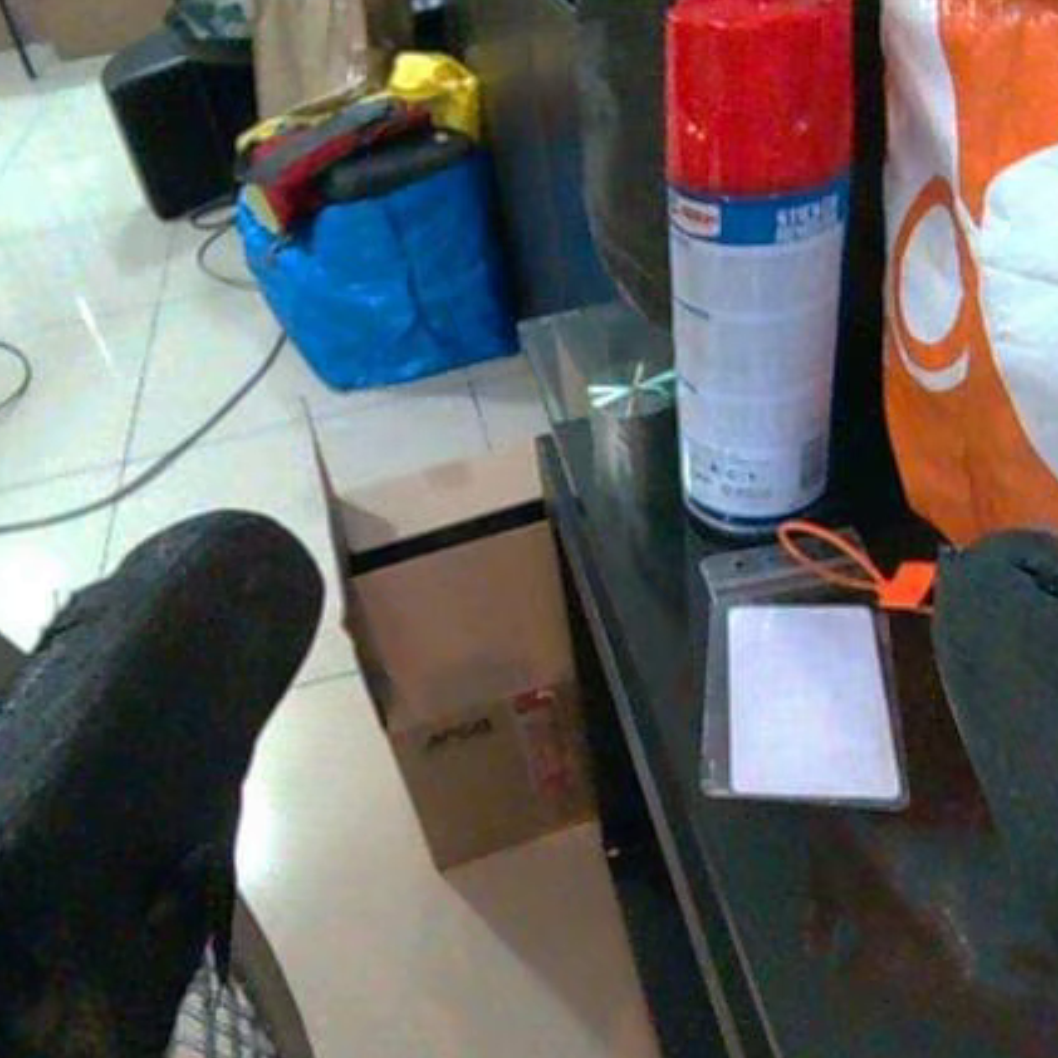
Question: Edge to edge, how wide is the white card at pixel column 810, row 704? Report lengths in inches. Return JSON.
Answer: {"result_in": 2.1}

